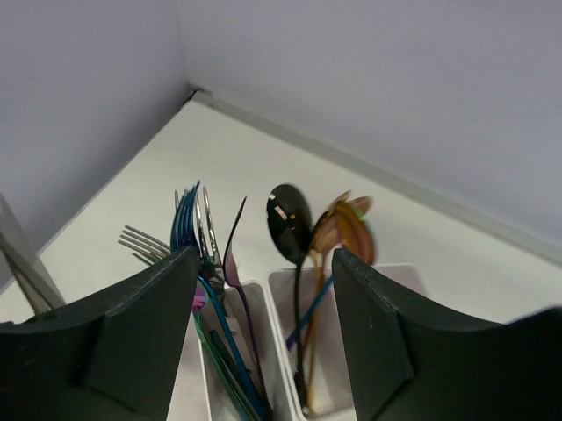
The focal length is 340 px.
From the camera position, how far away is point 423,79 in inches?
13.85

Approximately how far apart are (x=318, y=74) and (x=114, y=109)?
0.26m

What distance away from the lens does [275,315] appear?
0.22 meters

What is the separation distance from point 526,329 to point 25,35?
404mm

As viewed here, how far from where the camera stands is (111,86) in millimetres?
415

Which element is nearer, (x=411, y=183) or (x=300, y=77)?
(x=300, y=77)

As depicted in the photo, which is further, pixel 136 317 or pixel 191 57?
pixel 191 57

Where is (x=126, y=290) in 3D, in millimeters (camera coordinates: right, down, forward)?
(-41, 21, 94)

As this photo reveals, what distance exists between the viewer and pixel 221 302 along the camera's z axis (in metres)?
0.22

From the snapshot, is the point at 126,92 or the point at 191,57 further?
the point at 191,57

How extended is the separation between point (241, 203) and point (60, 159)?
0.709 feet

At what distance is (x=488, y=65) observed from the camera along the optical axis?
0.31 m

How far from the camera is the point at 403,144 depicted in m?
0.42

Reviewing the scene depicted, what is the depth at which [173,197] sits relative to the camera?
0.42 meters

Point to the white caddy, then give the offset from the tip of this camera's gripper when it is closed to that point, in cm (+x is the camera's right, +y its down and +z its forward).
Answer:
(279, 337), offset (0.7, 5.9, 6.4)

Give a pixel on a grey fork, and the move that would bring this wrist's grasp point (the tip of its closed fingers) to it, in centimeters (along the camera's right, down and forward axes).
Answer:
(141, 241), offset (-14.8, 1.2, 23.7)

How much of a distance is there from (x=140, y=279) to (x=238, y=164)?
0.36 meters

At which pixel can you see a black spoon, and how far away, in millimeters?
(290, 224), 214 millimeters

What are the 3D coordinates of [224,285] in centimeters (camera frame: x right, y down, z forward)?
(-3.4, 4.5, 22.3)

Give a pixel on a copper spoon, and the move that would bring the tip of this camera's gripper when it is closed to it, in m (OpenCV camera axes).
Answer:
(349, 224), offset (0.047, -0.012, 0.052)

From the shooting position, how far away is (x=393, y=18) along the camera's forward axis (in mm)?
322

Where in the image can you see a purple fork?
[230,260]
